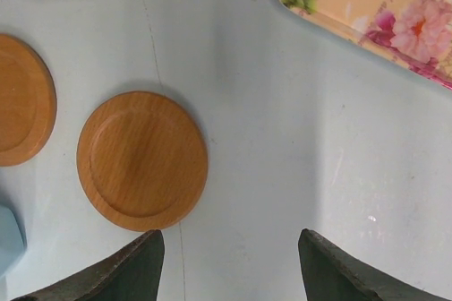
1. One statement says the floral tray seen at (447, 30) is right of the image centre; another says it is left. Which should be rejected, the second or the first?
The second.
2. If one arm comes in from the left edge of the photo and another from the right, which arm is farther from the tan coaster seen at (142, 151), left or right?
Right.
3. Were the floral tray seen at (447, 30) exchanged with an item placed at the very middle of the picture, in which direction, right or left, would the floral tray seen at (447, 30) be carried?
Left.
